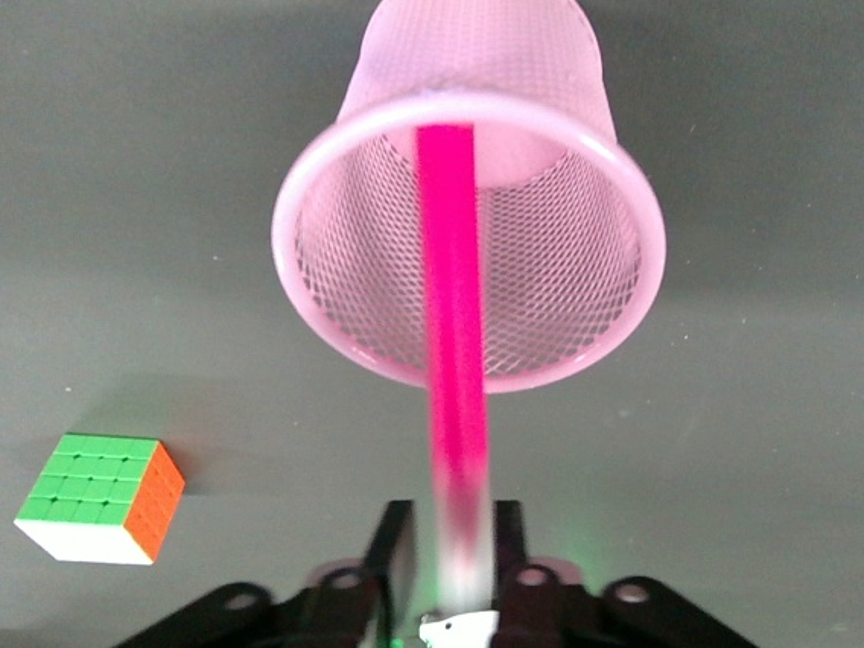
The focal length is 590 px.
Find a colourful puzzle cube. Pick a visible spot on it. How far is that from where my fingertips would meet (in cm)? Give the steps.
Where the fingertips would meet: at (454, 561), depth: about 16.4 cm
Colourful puzzle cube: at (102, 499), depth: about 34.7 cm
Forward = object depth - fingertip depth = 34.7 - 16.4 = 18.3 cm
Right of the fingertips: about -22.1 cm
Down from the fingertips: about 3.4 cm
Total distance = sqrt(forward^2 + right^2 + down^2) = sqrt(18.3^2 + (-22.1)^2 + 3.4^2) = 28.9 cm
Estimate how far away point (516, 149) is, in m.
0.21
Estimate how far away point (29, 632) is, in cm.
72.3
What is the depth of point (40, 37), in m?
0.19
